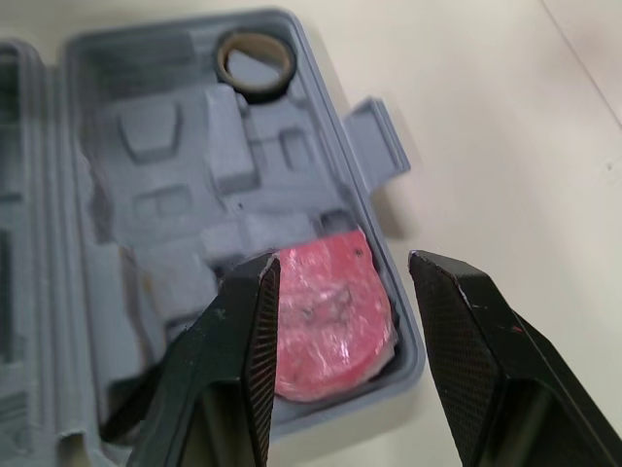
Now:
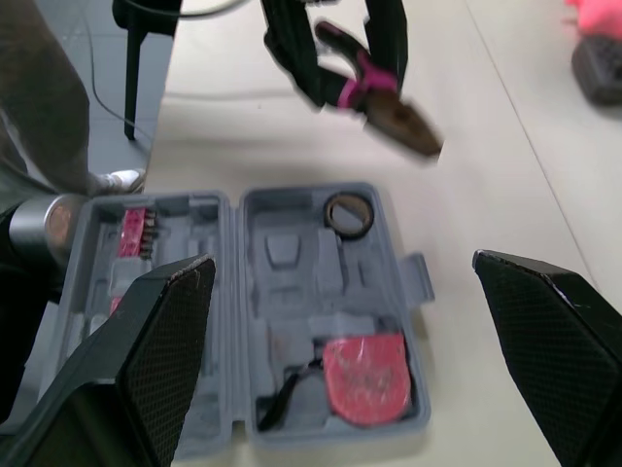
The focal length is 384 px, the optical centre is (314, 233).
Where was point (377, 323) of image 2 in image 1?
[319, 223]
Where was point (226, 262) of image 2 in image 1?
[35, 154]
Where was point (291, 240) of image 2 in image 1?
[163, 114]
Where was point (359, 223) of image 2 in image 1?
[273, 73]
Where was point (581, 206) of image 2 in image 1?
[595, 29]
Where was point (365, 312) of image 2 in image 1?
[297, 209]
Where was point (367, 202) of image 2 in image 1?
[284, 41]
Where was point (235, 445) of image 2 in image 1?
out of view
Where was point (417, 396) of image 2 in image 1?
[400, 331]
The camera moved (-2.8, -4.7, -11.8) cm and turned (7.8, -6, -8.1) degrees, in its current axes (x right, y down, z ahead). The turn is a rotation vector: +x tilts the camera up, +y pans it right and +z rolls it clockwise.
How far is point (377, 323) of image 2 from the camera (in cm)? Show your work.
In image 1: (319, 223)
Lens distortion: small
Corrected for the turn = (319, 223) rotated by (-7.8, 6, 8.1) degrees = (357, 279)
Shift in y = 279 − 323 = -44 px
Pixels from centre = 279 − 233 = 46 px
Depth = (focal length × move down − pixels from centre × move ahead) / shift = (384 × (-4.7) − 46 × (-11.8)) / (-44) = (-1804.8 − (-542.8)) / (-44) = -1262 / (-44) = 28.7 cm
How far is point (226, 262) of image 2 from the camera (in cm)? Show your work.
In image 1: (35, 154)
Lens distortion: small
Corrected for the turn = (35, 154) rotated by (-7.8, 6, 8.1) degrees = (107, 178)
Shift in x = 107 − 226 = -119 px
Pixels from centre = 107 − 314 = -207 px
Depth = (focal length × move right − pixels from centre × move ahead) / shift = (384 × (-2.8) − (-207) × (-11.8)) / (-119) = (-1075.2 − 2442.6) / (-119) = -3517.8 / (-119) = 29.6 cm
